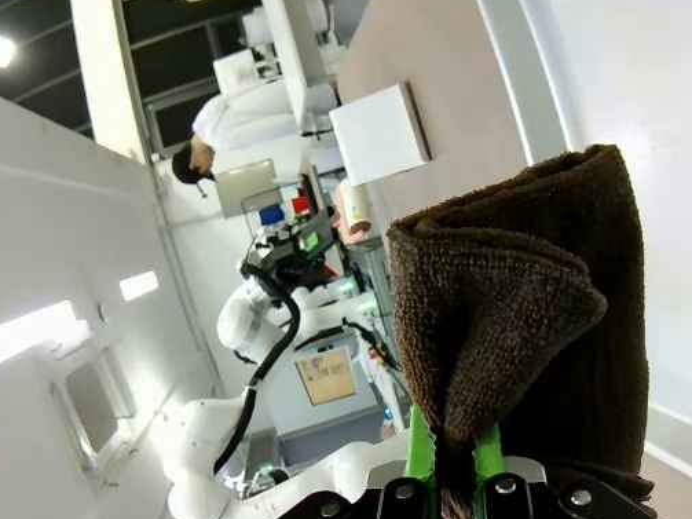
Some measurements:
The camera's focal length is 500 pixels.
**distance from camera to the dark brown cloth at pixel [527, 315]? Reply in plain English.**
Seen from the camera, the dark brown cloth at pixel [527, 315] lies at a depth of 0.11 m.

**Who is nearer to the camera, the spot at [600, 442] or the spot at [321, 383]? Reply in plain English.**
Checking the spot at [600, 442] against the spot at [321, 383], the one with less depth is the spot at [600, 442].

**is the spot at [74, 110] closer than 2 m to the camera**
No

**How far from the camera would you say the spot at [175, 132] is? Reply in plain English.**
The spot at [175, 132] has a depth from the camera of 6.07 m.

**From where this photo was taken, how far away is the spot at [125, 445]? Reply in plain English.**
The spot at [125, 445] has a depth from the camera of 2.97 m.

